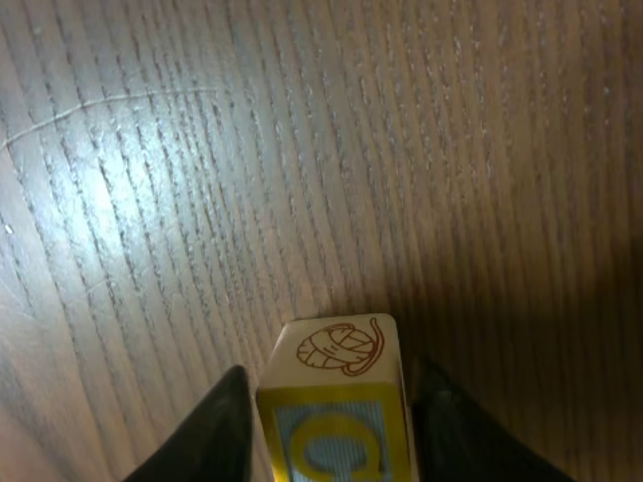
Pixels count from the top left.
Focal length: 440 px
Q1. I need the actual distance from the spot at pixel (281, 129) to the spot at pixel (583, 347), not the on-screen one. Reply in plain English.
A1. roughly 93 mm

Q2. Estimate the distance from the camera to the spot at pixel (294, 426). Reply in plain English.
A2. 84 mm, roughly.

Q3. Given 59 mm, is the spot at pixel (281, 129) nearer the camera than that?
A3. No.

Q4. Is the spot at pixel (583, 347) less than 68 mm from the camera?
A4. No.

Q5. For this image, determine the depth of the spot at pixel (130, 339). Reply in plain English.
A5. That's 126 mm.

Q6. The spot at pixel (153, 257) closer than 50 mm to the lens?
A6. No.

